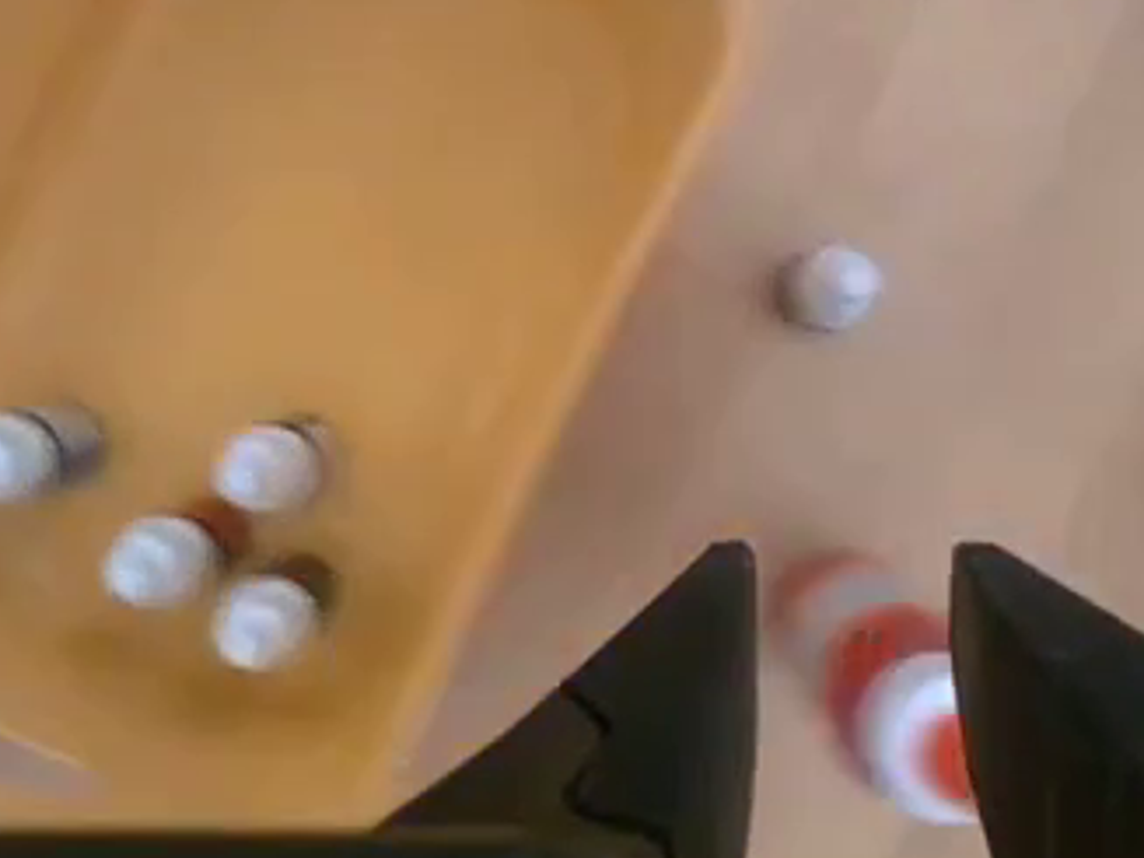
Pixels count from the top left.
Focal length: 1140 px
Prompt: If the picture were reflected across its vertical centre line, is the white-topped bottle located at [8, 453] then to the left or right of the white-capped bottle located at [274, 611]?
Options: right | left
Response: right

Prompt: Which side of the white-capped bottle located at [274, 611] needs a block so the white-topped bottle located at [8, 453] can't slide sideways into it, right or left, from the camera's view?
Options: left | right
Response: left

